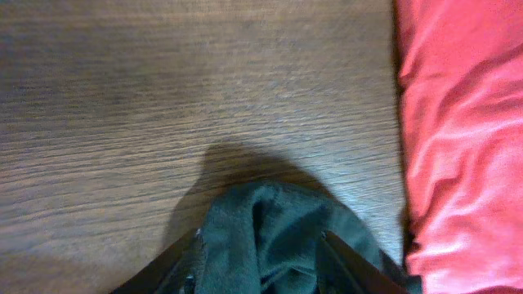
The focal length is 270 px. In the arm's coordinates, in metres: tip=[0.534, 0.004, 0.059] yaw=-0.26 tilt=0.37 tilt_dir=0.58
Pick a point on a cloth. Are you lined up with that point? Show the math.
Cloth: pixel (460, 40)
Where the gripper would land: (238, 203)
Gap right in the picture: about 0.142 m
Gap up in the picture: about 0.091 m
Picture right, in the arm's axes = (cos(yaw), sin(yaw)) = (cos(-0.26), sin(-0.26)) = (0.966, -0.257)
Picture up, in the arm's axes = (-sin(yaw), cos(yaw)) = (0.257, 0.966)
Move = gap right * picture right + gap up * picture up = 0.142 * (0.966, -0.257) + 0.091 * (0.257, 0.966) = (0.161, 0.051) m
New position = tip + move = (0.534, 0.004) + (0.161, 0.051) = (0.695, 0.055) m
Length of the move = sqrt(0.161^2 + 0.051^2) = 0.169 m
Lined up (within 0.02 m)? 0.169 >= 0.02, so no
